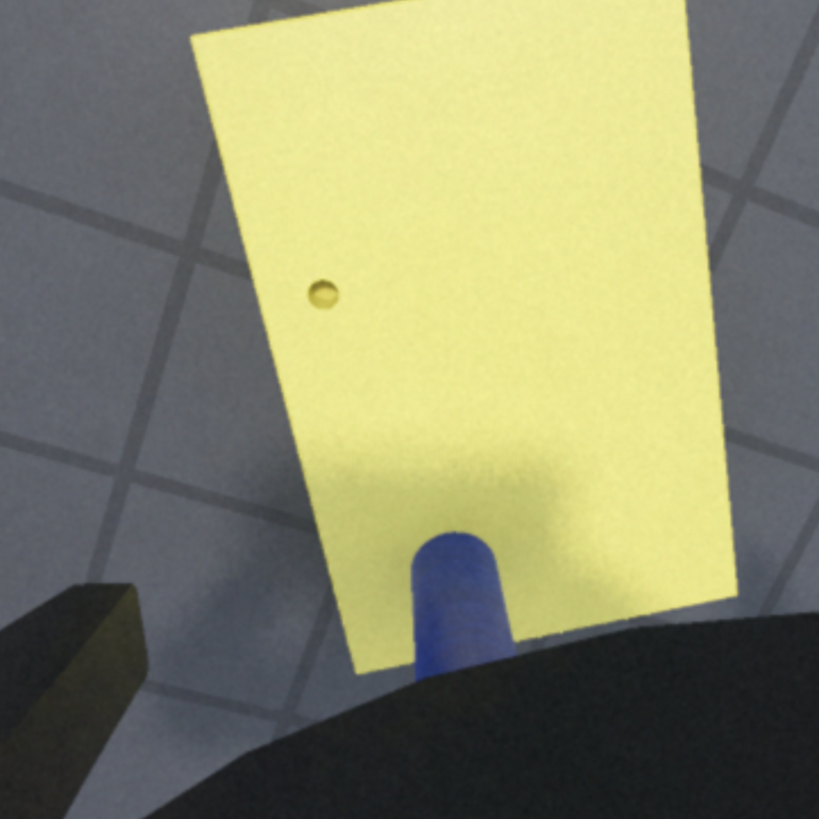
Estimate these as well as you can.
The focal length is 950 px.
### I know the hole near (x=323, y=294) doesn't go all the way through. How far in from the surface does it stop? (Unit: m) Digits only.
0.01

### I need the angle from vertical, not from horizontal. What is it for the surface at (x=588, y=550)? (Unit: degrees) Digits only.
90

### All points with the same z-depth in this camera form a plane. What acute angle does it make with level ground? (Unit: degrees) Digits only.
21

